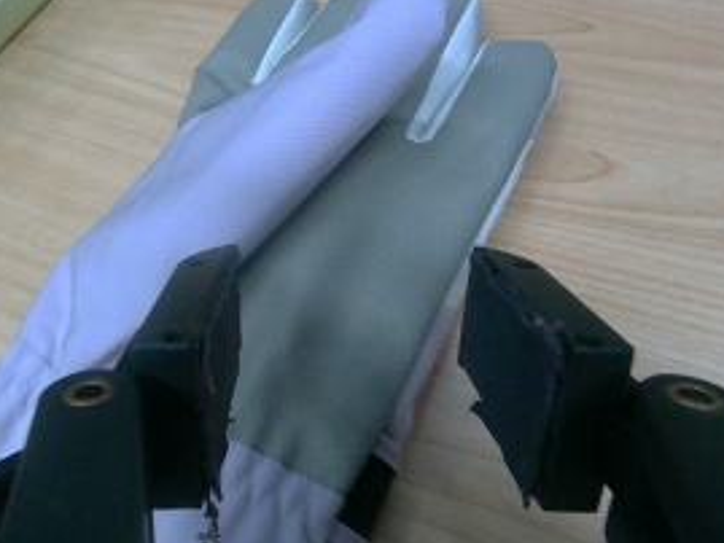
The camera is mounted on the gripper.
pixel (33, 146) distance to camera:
21.1 cm
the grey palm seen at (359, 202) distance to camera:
15.4 cm
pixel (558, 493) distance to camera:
8.0 cm
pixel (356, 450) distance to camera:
12.4 cm
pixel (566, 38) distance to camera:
22.0 cm
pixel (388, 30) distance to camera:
14.2 cm
